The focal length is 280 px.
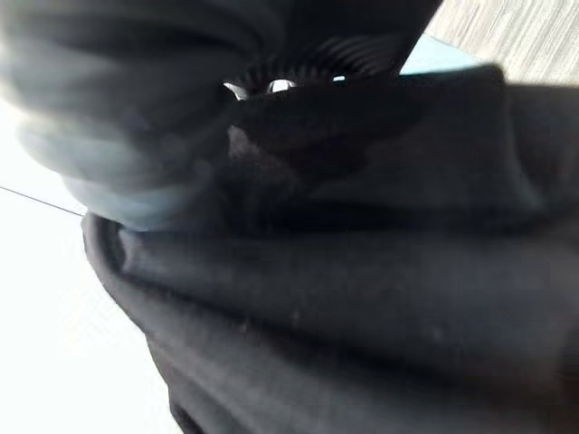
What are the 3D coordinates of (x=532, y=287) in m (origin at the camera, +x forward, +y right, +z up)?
(0.064, 0.057, -0.013)

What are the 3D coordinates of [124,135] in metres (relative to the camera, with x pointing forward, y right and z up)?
(0.046, -0.024, 0.015)

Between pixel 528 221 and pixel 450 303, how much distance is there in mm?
37

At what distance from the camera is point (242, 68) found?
0.06 metres

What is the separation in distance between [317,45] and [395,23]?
0.057ft

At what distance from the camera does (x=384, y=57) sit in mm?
72

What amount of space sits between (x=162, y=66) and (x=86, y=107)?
1.2 centimetres

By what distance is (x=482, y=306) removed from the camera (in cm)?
6.1

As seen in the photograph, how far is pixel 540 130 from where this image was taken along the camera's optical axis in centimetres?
7.9

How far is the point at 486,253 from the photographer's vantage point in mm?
72

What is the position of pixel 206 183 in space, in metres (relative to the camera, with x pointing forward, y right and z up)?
(0.068, -0.016, 0.011)

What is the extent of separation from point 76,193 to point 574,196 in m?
0.12

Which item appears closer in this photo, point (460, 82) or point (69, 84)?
point (69, 84)

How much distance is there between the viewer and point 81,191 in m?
0.06

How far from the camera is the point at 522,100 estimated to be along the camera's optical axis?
0.258ft

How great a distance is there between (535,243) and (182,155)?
87 mm

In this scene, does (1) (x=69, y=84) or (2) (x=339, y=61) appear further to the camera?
(2) (x=339, y=61)

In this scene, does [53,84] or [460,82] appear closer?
[53,84]

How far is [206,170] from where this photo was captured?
0.07 m

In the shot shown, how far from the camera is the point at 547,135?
0.255ft

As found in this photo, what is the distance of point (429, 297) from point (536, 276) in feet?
0.09
